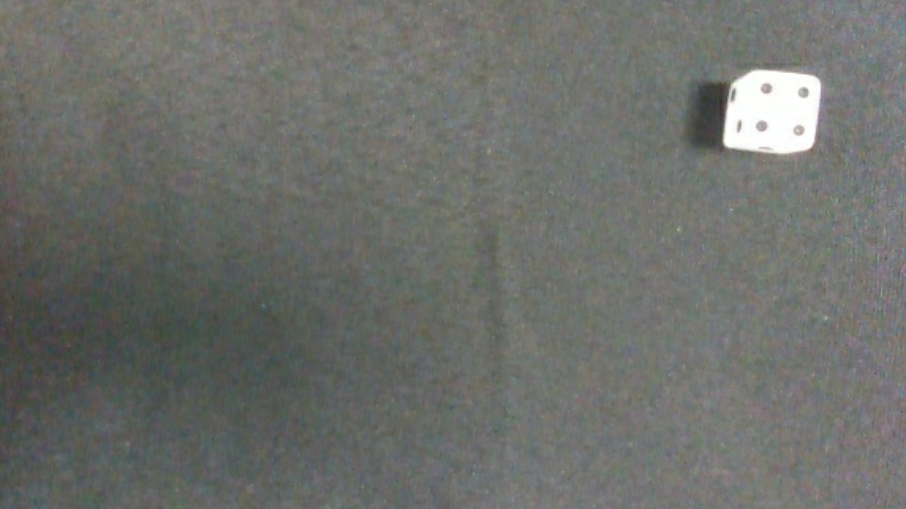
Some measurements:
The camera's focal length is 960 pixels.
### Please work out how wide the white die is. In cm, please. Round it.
My estimate is 2 centimetres.

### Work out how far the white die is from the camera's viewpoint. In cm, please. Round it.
Looks like 23 centimetres.

